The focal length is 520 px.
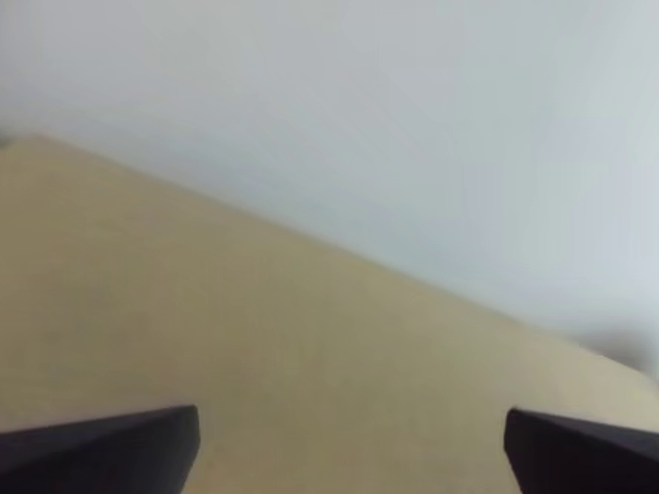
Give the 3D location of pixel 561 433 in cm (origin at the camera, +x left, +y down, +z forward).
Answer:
(-4.0, 3.2, 8.0)

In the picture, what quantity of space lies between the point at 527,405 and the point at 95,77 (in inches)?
24.76

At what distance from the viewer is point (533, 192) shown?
68.1 centimetres

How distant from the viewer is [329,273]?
17.44 inches

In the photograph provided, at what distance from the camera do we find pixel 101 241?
1.103 feet

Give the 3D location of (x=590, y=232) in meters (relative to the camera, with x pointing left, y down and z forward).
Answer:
(-0.387, -0.027, 0.707)

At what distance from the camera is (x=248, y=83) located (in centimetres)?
62.2

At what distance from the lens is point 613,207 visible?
0.691 m

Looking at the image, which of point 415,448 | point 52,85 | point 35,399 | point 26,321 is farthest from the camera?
point 52,85

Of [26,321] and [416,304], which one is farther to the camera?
[416,304]

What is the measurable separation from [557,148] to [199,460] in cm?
62.1

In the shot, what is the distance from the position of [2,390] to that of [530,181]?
65.9 cm

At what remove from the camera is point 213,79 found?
0.618 metres

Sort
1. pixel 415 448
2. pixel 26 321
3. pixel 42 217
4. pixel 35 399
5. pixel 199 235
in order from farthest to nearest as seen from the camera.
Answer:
pixel 199 235 > pixel 42 217 > pixel 415 448 > pixel 26 321 > pixel 35 399

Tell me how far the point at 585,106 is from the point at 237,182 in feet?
1.578

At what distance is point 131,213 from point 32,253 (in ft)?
0.356

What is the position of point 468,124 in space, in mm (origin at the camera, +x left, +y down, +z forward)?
(-177, -161, 644)

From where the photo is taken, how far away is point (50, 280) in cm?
27.4

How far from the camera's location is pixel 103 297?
0.284m

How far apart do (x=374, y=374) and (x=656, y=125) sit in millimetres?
599

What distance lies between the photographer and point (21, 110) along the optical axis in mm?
627

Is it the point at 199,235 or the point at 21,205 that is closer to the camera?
the point at 21,205

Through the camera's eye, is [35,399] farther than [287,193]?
No
